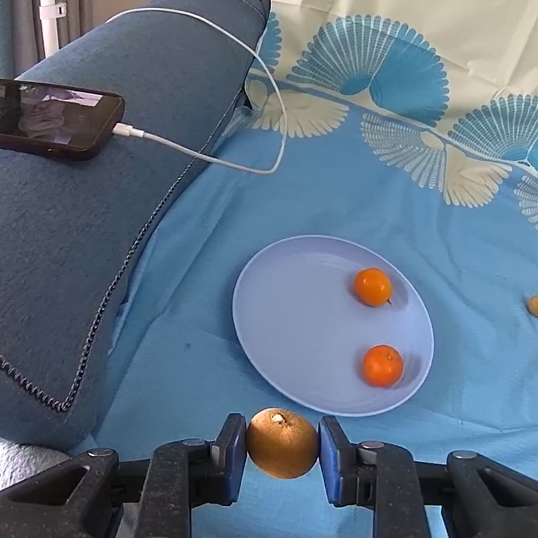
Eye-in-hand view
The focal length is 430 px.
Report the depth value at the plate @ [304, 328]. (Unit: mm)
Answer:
386 millimeters
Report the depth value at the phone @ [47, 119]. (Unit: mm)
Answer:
240 millimeters
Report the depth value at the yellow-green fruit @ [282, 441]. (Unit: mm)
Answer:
128 millimeters
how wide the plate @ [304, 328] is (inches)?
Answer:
7.6 inches
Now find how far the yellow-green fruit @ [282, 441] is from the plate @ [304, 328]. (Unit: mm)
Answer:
261 millimeters
